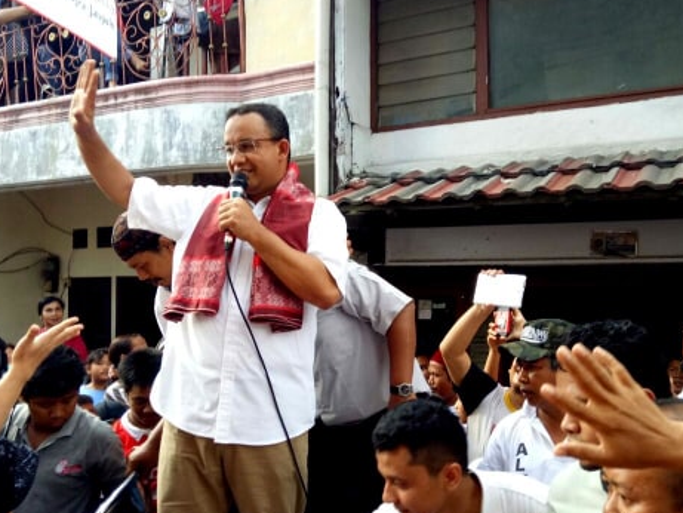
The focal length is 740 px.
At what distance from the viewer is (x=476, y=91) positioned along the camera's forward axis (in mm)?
6482

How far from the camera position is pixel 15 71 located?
29.9ft

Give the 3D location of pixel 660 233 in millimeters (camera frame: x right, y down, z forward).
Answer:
(2303, -166, 5272)

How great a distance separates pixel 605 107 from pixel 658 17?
81 centimetres

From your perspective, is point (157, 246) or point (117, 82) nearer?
point (157, 246)

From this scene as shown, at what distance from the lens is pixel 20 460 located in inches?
107

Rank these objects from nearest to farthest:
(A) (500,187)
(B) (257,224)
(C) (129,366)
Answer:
(B) (257,224)
(C) (129,366)
(A) (500,187)

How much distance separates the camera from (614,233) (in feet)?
17.8

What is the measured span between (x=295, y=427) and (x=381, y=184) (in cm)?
399

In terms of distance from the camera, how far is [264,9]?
24.8ft

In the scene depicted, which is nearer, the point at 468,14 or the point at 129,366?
the point at 129,366

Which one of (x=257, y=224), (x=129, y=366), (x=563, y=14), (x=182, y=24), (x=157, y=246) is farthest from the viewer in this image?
(x=182, y=24)

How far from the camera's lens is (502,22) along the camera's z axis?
21.0 ft

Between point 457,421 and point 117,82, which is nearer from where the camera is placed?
point 457,421

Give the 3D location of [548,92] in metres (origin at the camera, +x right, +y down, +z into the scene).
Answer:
(1.75, -1.38, 6.17)

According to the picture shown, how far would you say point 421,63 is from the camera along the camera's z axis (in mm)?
6735

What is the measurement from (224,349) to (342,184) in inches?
166

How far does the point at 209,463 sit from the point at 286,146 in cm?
111

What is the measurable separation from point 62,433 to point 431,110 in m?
4.52

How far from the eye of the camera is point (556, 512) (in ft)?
7.49

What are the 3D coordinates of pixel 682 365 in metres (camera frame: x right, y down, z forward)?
(2.14, 0.68, 4.58)

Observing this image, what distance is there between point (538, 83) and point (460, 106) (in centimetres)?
71

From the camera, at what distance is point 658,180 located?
465cm
